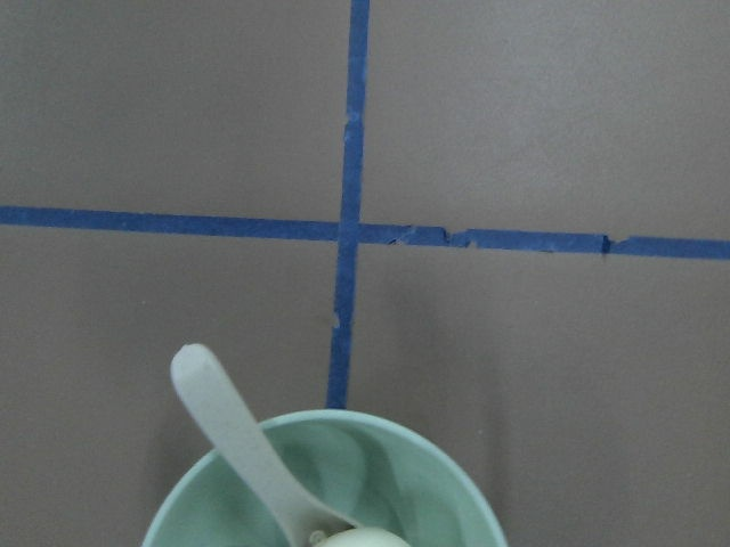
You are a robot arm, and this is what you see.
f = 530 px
dist point (51, 248) to point (367, 218) in centimeters?

15.9 cm or so.

Given 20 cm, is point (51, 248) nearer the camera than that? Return a boolean.

False

Looking at this photo, what's the depth of point (144, 166) in centimeters?

It's about 27.0 cm away.

Tell me the distance from the camera to point (159, 414). Report lengths in centimeters.

That's 24.9 cm.

Depth reading at point (259, 488) in centimeters?

Depth: 19.2 cm.

